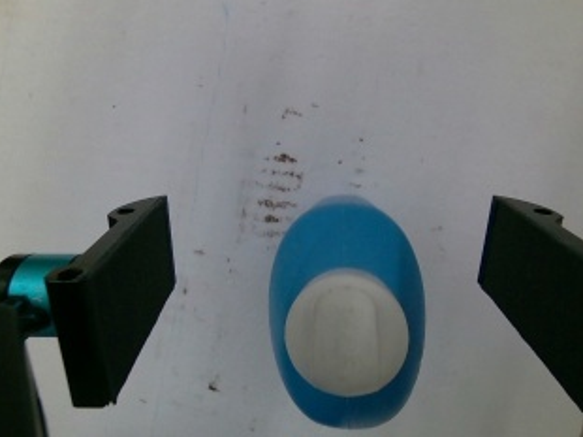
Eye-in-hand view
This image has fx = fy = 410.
- Give your best guess for how wide the white cap at pixel (346, 332) is.
A) 5.3 cm
B) 3.1 cm
- B)
- Give the depth of the white cap at pixel (346, 332) relative to the camera.
A) 3.9 cm
B) 10.1 cm
C) 6.3 cm
D) 2.4 cm
- B)
